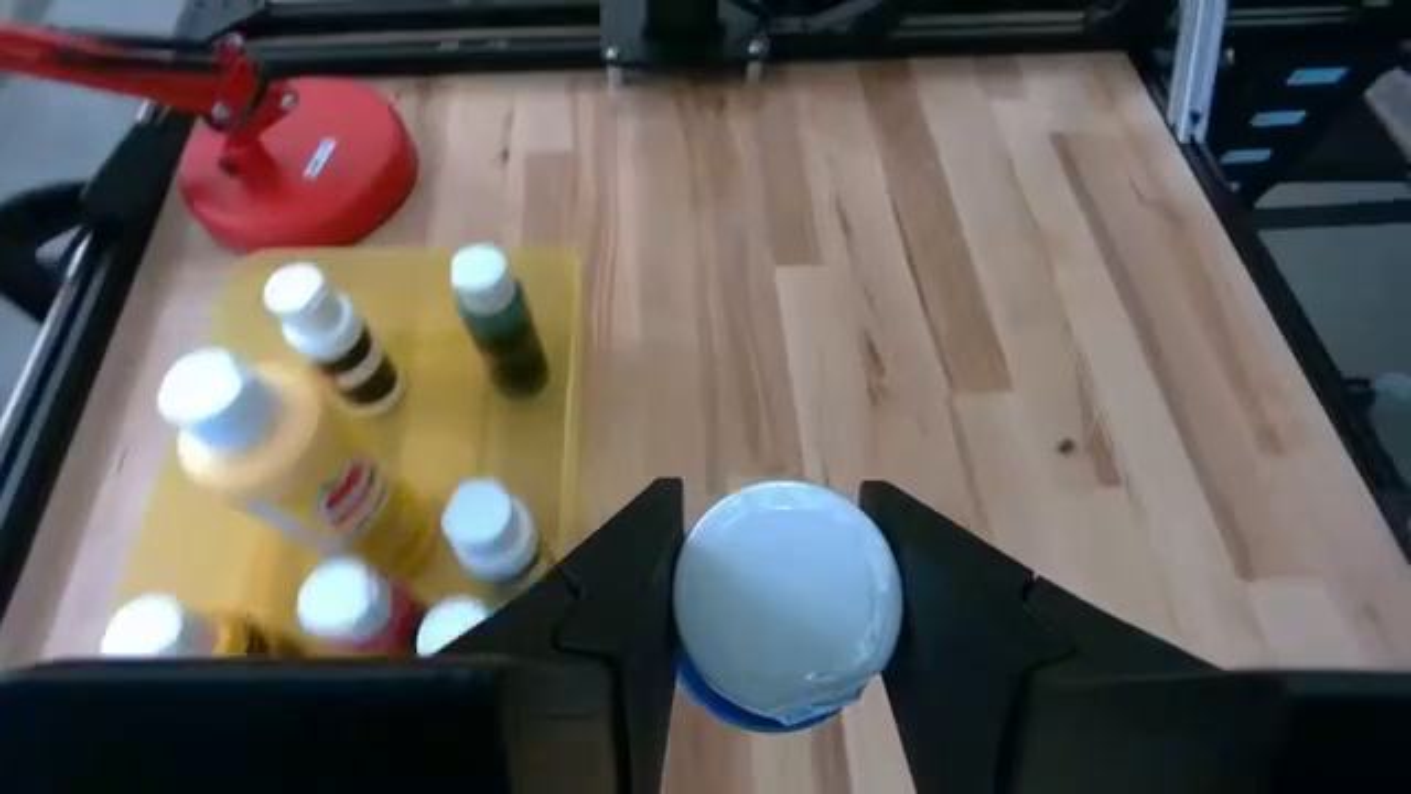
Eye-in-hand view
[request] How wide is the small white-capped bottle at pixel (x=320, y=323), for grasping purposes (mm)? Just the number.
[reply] 31
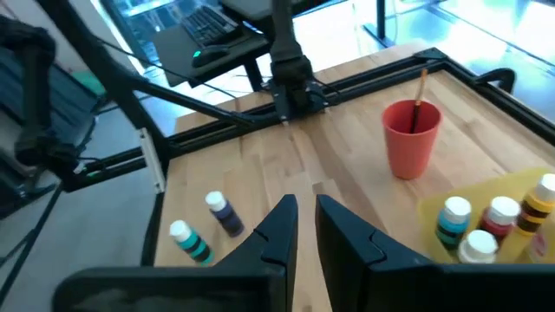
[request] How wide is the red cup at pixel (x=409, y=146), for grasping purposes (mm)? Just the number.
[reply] 79
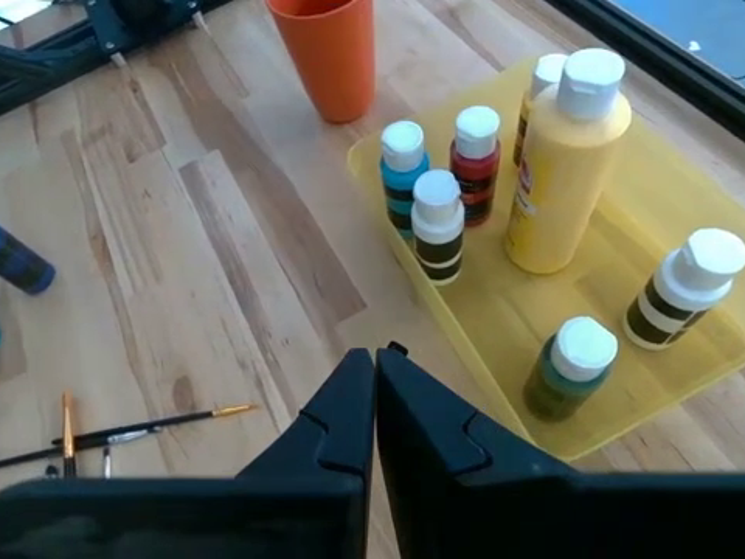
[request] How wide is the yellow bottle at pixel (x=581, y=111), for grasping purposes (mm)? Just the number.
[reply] 48
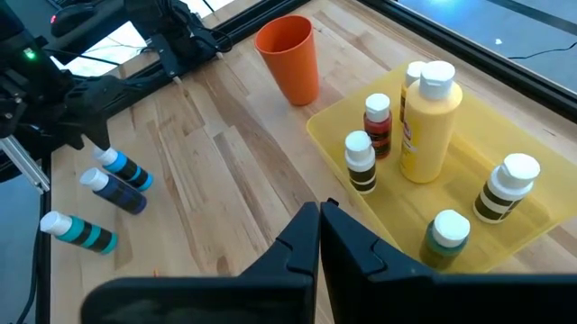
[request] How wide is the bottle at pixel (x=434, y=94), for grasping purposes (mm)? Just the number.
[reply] 47
